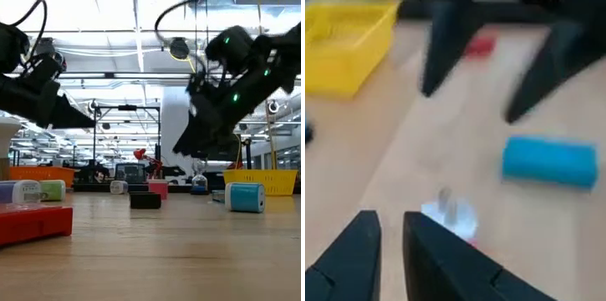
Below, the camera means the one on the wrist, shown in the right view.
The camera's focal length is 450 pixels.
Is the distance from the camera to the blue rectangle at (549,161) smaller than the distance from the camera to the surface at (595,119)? yes
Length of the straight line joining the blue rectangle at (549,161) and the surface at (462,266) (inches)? 10.7 in
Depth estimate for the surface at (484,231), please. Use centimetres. 30.2 cm
